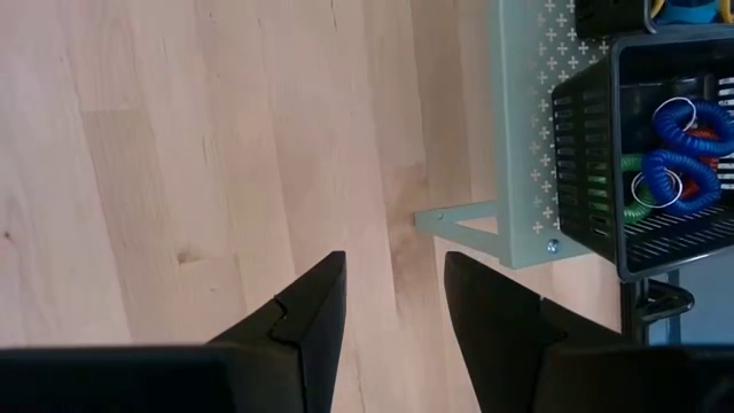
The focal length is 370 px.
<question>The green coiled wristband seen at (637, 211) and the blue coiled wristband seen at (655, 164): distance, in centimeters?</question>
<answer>From the green coiled wristband seen at (637, 211) to the blue coiled wristband seen at (655, 164) it is 3.0 centimetres.</answer>
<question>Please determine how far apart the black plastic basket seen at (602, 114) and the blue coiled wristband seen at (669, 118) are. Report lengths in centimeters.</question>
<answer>A straight line from the black plastic basket seen at (602, 114) to the blue coiled wristband seen at (669, 118) would be 9.5 centimetres long.</answer>
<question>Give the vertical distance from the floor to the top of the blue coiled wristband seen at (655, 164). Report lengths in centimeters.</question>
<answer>The top of the blue coiled wristband seen at (655, 164) is 17.7 centimetres above the floor.</answer>
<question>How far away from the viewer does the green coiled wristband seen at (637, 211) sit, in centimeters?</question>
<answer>From where the picture was taken, the green coiled wristband seen at (637, 211) is about 22.8 centimetres away.</answer>
